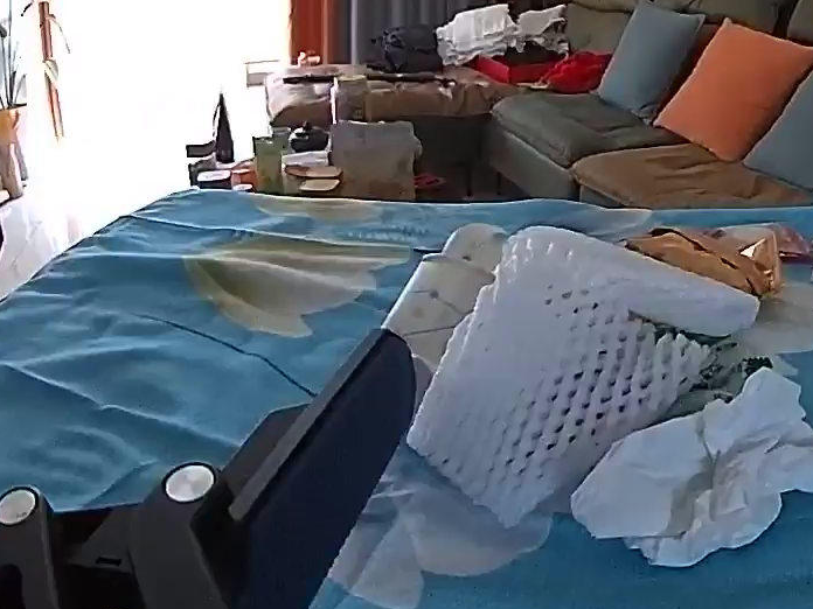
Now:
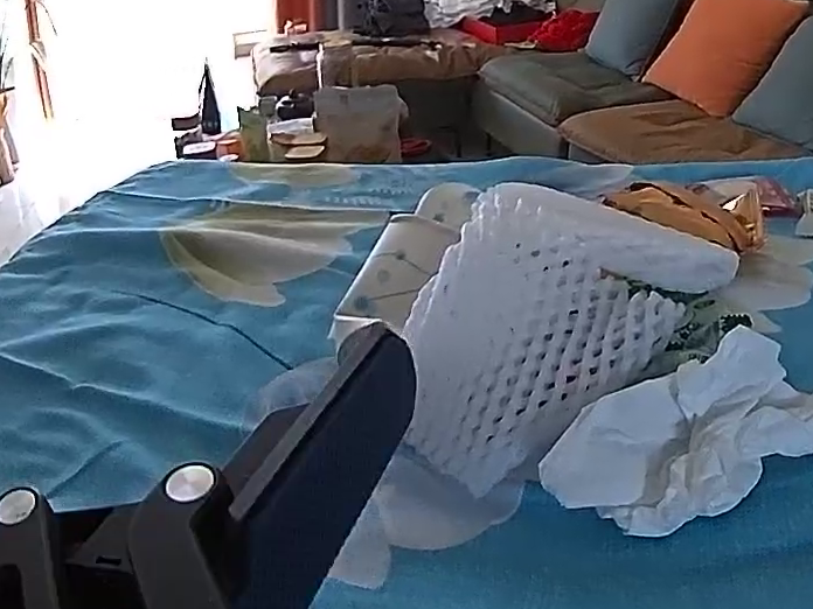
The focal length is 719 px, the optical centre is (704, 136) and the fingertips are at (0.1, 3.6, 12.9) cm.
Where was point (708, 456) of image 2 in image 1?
[731, 490]
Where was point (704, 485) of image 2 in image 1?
[727, 517]
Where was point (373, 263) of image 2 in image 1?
[407, 300]
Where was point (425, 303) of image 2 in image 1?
[461, 340]
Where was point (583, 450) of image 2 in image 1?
[612, 484]
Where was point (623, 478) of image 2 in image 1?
[650, 510]
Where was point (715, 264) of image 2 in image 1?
[738, 307]
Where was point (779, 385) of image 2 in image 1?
[799, 425]
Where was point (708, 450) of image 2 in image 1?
[731, 485]
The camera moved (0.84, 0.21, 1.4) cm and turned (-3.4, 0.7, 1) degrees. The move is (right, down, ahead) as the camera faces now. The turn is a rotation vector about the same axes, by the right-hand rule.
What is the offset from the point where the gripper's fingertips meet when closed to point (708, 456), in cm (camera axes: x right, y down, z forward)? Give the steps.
Same point in image 1: (731, 490)
Lens distortion: too large to triangulate
Depth ≈ 24.6 cm
Right of the camera ≈ 0.1 cm
Down from the camera ≈ 11.8 cm
Offset = (right, down, depth) − fingertips = (0.1, 11.8, 24.6) − (0.1, 3.6, 12.9) = (0.0, 8.2, 11.7) cm
Between the fingers? no
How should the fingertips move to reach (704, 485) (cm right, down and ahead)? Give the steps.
Same point in image 1: (727, 517)
Lens distortion: too large to triangulate
Depth ≈ 23.3 cm
Right of the camera ≈ 0.0 cm
Down from the camera ≈ 12.4 cm
Offset = (right, down, depth) − fingertips = (0.0, 12.4, 23.3) − (0.1, 3.6, 12.9) = (-0.1, 8.8, 10.4) cm
Between the fingers? no
